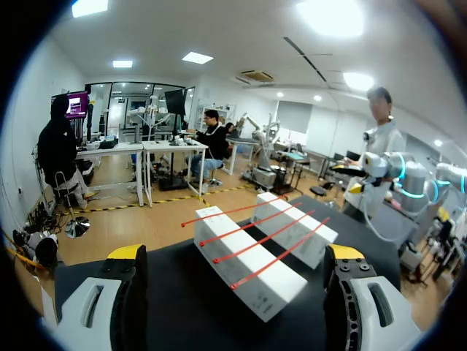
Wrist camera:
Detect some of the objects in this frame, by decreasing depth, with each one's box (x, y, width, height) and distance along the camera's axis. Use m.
- computer monitor: [346, 151, 14, 10], 3.444 m
- white table: [222, 138, 37, 38], 2.997 m
- black stool: [209, 162, 16, 24], 2.654 m
- black stool: [309, 182, 26, 16], 2.188 m
- computer monitor: [164, 89, 21, 27], 1.761 m
- white table: [142, 140, 66, 67], 1.582 m
- white table: [76, 143, 68, 63], 1.337 m
- white cardboard box: [251, 192, 87, 77], 0.357 m
- white cardboard box: [194, 206, 112, 116], 0.194 m

